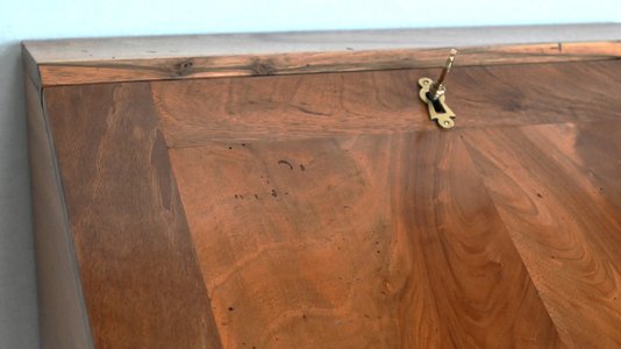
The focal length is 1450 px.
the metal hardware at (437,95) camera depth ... 160.2 centimeters
